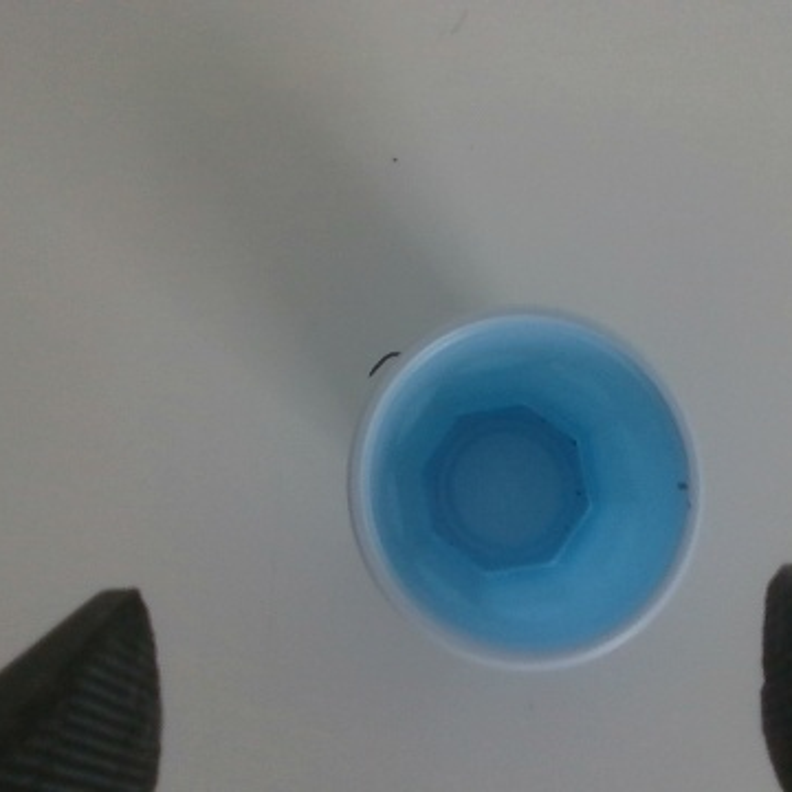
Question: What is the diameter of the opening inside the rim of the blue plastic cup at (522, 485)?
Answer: 0.065 m.

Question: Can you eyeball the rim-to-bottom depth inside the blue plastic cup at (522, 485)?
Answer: 0.080 m.

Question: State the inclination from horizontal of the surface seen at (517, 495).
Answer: 1 deg.

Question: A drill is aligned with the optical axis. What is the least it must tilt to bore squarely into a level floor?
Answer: 10 deg.

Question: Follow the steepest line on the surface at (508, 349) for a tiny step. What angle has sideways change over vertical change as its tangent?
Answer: 4 deg.

